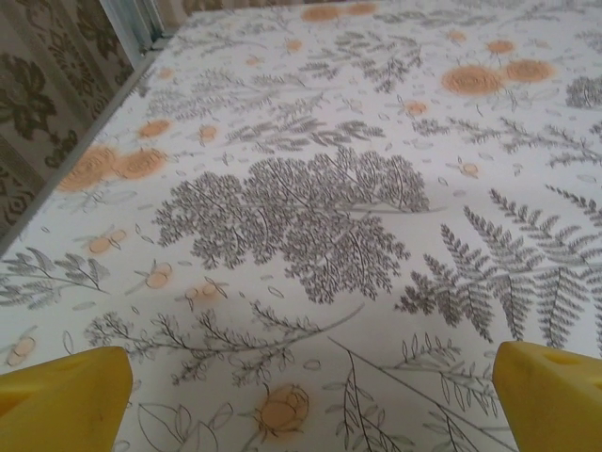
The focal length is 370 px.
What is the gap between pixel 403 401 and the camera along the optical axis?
0.457 feet

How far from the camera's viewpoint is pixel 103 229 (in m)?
0.22

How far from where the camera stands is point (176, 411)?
0.482ft

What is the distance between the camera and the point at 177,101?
0.29 meters

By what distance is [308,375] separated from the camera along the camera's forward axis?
0.15 meters

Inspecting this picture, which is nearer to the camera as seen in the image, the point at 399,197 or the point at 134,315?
the point at 134,315

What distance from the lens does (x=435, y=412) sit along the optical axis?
13.5 centimetres

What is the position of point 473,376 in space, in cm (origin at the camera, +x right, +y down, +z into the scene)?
(6.6, 5.8, 14.2)

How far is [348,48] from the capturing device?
1.035 feet

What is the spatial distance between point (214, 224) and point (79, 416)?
0.14 m

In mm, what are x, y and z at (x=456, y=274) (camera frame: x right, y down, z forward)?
(71, 22, 170)

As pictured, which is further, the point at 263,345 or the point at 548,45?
the point at 548,45

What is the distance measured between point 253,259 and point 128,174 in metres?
0.12

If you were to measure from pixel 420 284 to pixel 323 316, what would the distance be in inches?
1.87

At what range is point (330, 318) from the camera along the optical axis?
0.16m

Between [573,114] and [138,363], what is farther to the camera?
[573,114]

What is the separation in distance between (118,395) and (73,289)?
0.415 feet

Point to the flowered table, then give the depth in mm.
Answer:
(310, 217), 202 mm
